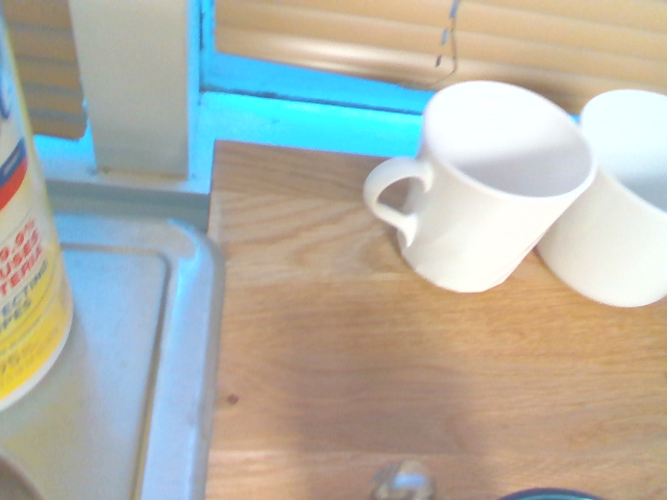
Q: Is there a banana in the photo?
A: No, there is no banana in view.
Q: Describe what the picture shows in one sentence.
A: Two white cups stand on a wooden surface beside a metal draining area with a yellow and white container, in front of a window with blinds.
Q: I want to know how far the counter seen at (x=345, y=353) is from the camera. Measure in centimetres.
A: About 29.6 centimetres from the camera.
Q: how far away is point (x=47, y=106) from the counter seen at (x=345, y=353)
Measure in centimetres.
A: Approximately 25.8 centimetres.
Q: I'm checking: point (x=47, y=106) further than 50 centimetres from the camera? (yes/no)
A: no
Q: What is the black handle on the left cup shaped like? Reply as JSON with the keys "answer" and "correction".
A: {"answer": "a curved loop", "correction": "the handle is white, not black"}
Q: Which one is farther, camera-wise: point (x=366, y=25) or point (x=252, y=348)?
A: Point (x=366, y=25) is further.
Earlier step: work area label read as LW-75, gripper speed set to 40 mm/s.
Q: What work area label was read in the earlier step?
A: It was LW-75.
